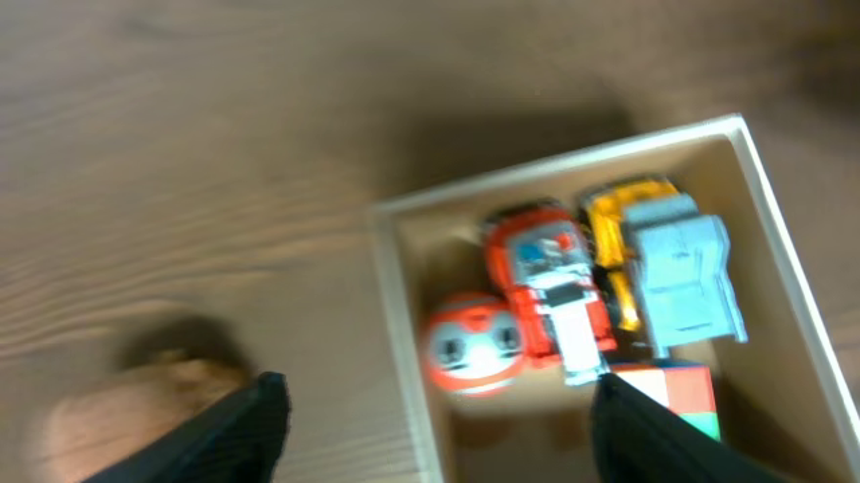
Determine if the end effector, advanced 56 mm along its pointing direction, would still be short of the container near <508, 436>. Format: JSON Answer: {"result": true}
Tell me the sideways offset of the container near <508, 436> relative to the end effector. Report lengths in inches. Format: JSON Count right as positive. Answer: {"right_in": 2.0}
